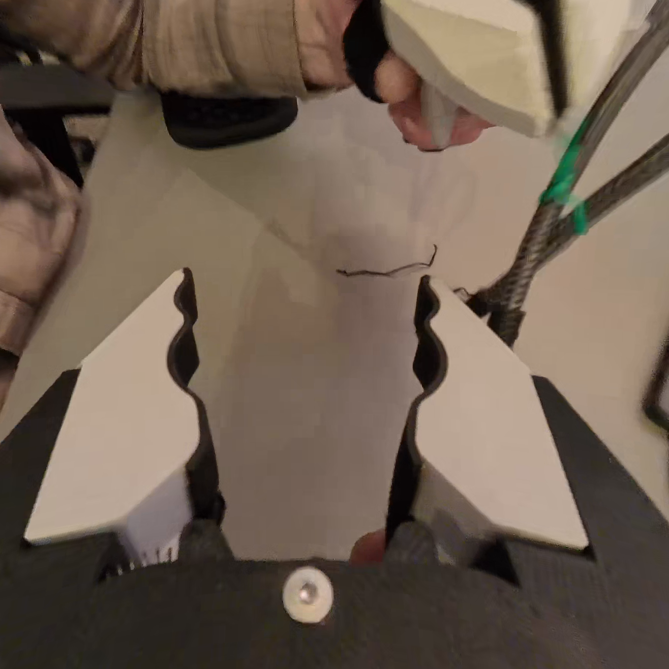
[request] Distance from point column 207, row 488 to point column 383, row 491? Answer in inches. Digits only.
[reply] 6.2
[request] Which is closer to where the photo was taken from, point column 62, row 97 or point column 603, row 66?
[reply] point column 603, row 66
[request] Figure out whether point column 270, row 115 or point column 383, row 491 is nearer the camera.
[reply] point column 383, row 491
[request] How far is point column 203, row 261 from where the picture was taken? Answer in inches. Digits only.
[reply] 11.5
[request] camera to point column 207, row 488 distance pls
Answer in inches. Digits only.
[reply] 3.0
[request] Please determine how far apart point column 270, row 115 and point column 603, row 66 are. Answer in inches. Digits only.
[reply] 12.6
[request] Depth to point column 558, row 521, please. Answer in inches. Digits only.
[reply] 2.6
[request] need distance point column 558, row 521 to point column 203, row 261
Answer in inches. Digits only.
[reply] 10.8
